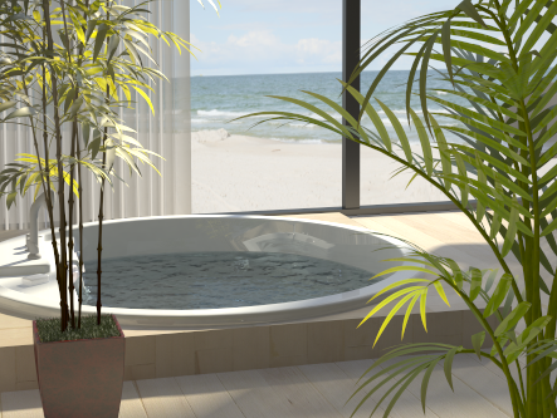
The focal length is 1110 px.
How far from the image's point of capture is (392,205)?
5665 millimetres

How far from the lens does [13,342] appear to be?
121 inches

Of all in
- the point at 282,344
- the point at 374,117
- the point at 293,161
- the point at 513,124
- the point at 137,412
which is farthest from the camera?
the point at 293,161

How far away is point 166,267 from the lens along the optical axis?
439cm

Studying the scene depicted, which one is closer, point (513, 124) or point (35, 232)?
point (35, 232)

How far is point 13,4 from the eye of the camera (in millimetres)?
2442

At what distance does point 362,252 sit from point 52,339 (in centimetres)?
198

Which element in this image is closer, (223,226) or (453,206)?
(223,226)

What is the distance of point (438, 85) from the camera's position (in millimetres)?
15971

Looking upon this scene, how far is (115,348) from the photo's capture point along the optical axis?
262cm

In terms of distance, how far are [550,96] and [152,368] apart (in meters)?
1.93

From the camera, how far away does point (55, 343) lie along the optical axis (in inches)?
101

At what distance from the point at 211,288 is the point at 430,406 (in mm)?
1325

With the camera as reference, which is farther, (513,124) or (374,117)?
(513,124)

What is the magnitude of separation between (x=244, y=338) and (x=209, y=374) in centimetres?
14

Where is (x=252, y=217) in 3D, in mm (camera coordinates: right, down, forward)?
(-110, 34, 4679)

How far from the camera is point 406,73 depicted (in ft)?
52.3

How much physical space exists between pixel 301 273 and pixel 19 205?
146cm

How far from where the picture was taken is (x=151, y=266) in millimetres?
4411

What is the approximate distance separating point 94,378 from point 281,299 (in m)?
1.37

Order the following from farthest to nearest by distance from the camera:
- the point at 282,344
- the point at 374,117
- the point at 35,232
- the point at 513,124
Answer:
the point at 513,124 > the point at 35,232 > the point at 282,344 > the point at 374,117

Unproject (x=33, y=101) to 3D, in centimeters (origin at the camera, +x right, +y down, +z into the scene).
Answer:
(-111, -49, 500)

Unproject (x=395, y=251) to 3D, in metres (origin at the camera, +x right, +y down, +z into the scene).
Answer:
(0.43, 0.15, 4.11)
